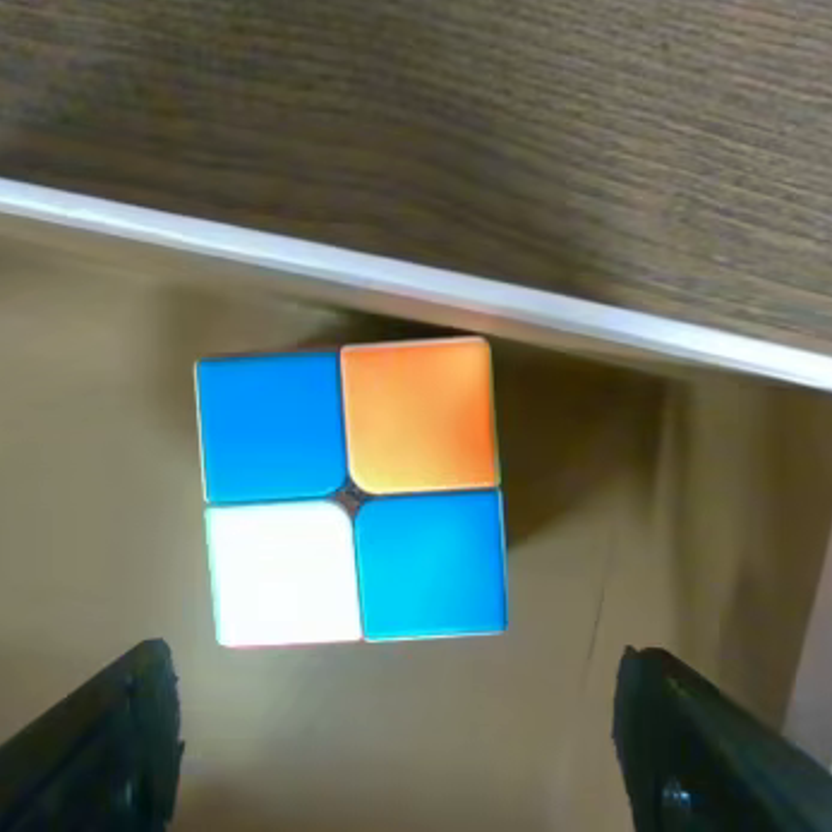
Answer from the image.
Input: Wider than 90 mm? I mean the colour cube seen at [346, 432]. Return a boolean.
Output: False
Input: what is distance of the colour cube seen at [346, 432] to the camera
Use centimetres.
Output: 12.8 cm
